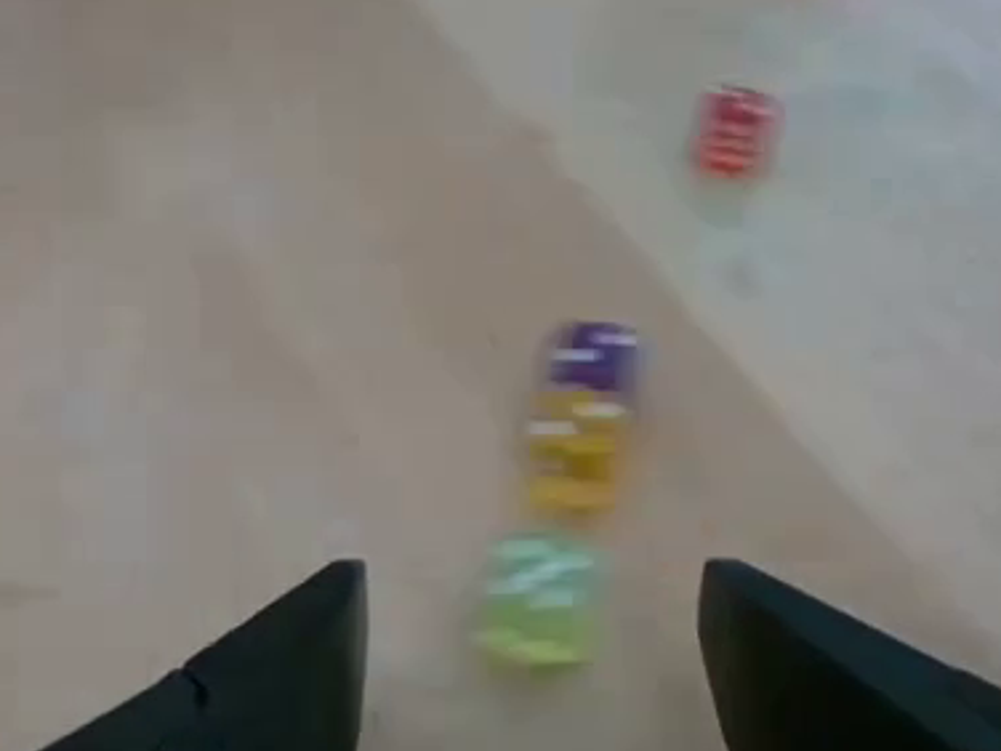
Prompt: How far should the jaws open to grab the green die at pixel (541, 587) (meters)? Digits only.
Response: 0.016

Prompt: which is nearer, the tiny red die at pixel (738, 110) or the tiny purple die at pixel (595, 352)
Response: tiny purple die

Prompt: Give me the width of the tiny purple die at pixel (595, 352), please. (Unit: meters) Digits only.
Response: 0.014

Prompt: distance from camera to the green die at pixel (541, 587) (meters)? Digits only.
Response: 0.130

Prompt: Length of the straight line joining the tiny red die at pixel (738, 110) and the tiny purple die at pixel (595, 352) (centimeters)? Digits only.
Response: 9.3

